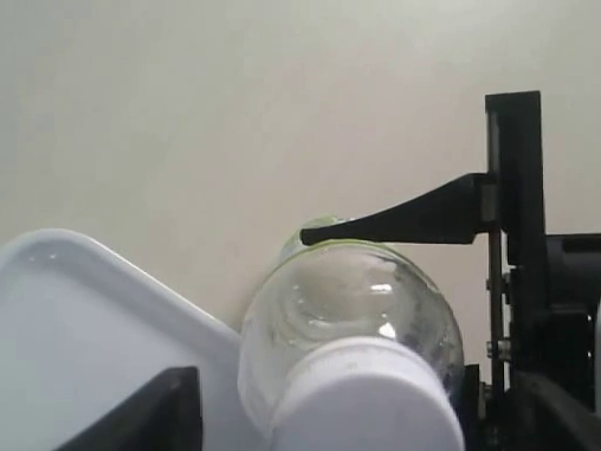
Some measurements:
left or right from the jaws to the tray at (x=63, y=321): left
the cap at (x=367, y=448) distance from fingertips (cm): 1.6
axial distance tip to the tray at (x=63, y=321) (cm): 16.5
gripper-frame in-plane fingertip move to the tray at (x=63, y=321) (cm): 14.8 to the left, 6.2 down
